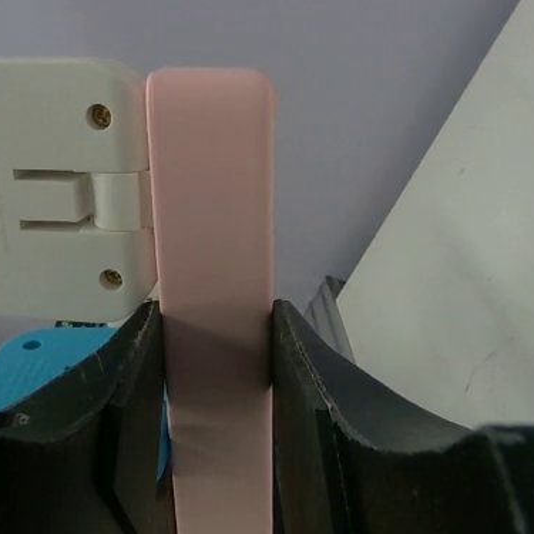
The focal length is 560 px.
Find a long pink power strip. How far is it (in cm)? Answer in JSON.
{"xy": [210, 116], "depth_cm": 11.8}
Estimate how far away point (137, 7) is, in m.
0.571
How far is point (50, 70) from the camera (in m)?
0.125
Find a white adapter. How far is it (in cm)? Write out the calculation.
Location: (33, 145)
Edge pixels: (26, 61), (41, 317)
Apparent size = √((41 - 26)² + (317 - 61)²) = 256 px
Physical size ≈ 6.3 cm
Depth = focal length · physical size / apparent size = 560 · 6.3 / 256 = 13.8 cm
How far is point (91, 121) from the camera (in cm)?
12.9
